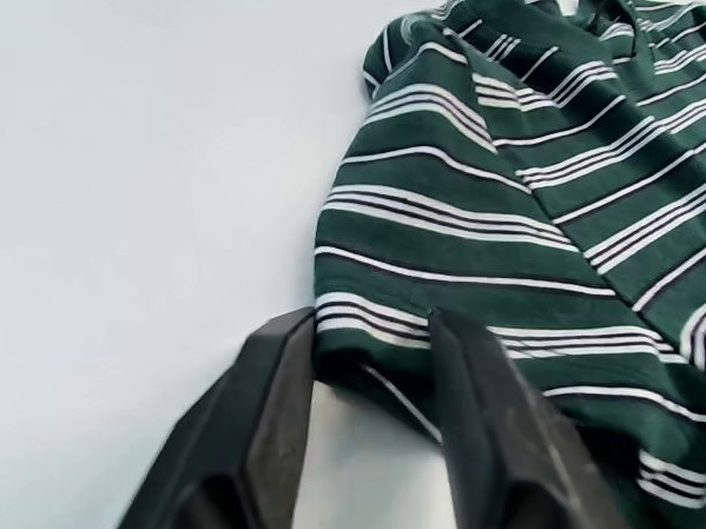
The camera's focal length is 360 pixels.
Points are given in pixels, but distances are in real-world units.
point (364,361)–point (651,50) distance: 270 mm
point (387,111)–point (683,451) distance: 144 mm
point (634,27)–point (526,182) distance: 157 mm
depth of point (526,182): 144 mm
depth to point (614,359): 105 mm
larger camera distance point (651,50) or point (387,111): point (651,50)
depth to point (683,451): 98 mm
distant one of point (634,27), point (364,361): point (634,27)
